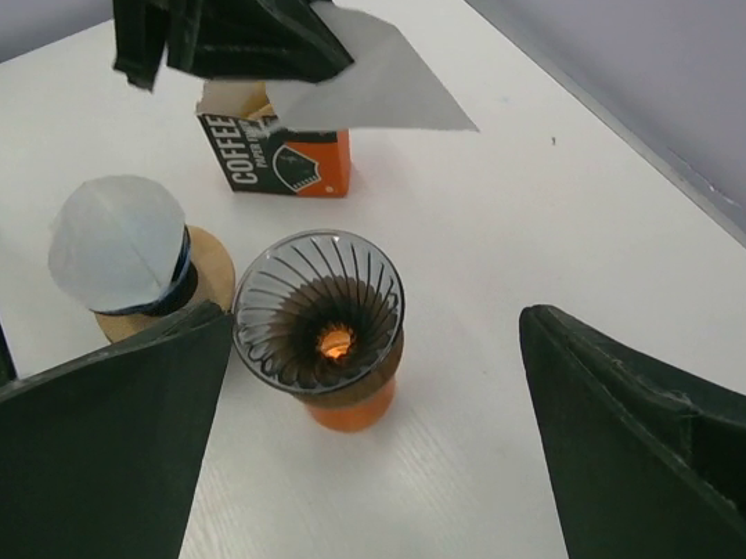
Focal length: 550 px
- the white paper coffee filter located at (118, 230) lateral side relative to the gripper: left
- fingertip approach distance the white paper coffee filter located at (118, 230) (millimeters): 180
